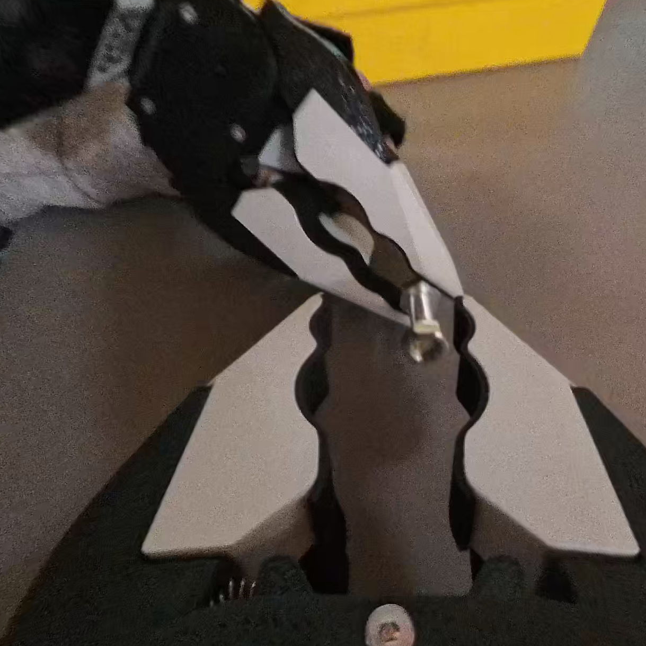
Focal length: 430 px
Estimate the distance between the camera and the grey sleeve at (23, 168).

0.259 metres.

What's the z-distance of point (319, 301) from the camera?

0.128 metres.

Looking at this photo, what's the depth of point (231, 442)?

0.084 metres.

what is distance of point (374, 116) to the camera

0.165 metres.

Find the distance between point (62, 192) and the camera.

0.272 metres.

